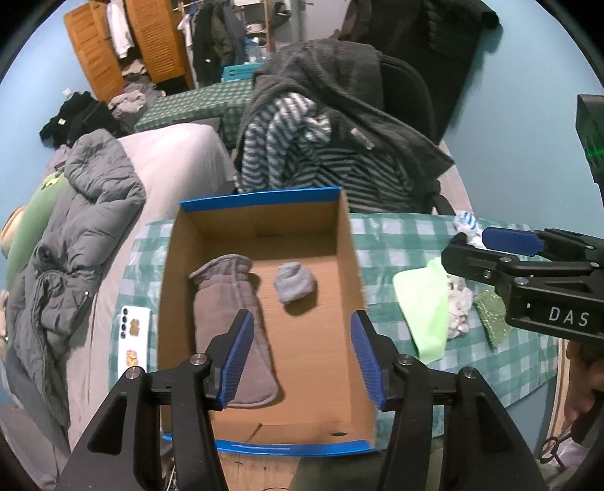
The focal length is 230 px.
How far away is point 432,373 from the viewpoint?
0.243 feet

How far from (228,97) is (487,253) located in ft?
5.294

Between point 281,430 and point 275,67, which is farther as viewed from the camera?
point 275,67

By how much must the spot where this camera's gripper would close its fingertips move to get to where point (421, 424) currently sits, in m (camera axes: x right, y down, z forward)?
(0.037, 0.017, -0.081)

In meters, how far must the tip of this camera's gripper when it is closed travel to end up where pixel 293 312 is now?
0.203

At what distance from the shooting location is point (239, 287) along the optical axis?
0.299 meters

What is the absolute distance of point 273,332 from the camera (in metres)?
0.316

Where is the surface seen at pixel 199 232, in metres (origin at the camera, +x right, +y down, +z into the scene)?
(-0.161, -0.034, 0.344)

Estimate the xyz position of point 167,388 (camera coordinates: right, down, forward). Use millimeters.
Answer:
(-52, 52, 68)

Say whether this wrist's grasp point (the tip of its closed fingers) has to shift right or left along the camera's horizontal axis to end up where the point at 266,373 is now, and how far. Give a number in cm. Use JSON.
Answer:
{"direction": "left", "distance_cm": 4.4}

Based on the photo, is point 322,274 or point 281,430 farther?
point 322,274

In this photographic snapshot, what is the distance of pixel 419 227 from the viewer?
38.3cm

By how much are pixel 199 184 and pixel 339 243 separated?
842 millimetres

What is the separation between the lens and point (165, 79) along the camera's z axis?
143.7 centimetres

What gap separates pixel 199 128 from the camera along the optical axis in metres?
0.965

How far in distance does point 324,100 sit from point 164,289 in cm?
45.6

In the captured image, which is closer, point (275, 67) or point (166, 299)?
point (166, 299)

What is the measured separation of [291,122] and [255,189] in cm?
18.1

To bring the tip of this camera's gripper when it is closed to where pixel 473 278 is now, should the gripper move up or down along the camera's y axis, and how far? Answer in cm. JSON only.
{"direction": "up", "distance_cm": 2.1}

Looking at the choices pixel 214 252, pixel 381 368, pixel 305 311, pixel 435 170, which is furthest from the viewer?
pixel 435 170

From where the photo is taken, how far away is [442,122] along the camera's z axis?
2.727 feet

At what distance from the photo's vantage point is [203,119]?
1225 mm

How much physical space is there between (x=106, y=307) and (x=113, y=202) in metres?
0.371

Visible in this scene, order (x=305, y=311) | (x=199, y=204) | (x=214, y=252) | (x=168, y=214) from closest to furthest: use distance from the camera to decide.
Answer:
(x=199, y=204) < (x=305, y=311) < (x=214, y=252) < (x=168, y=214)

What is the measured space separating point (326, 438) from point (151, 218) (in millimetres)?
844

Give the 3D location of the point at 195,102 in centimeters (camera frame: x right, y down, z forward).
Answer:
(-72.7, -104.9, 123.0)

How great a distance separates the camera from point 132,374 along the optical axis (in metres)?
0.063
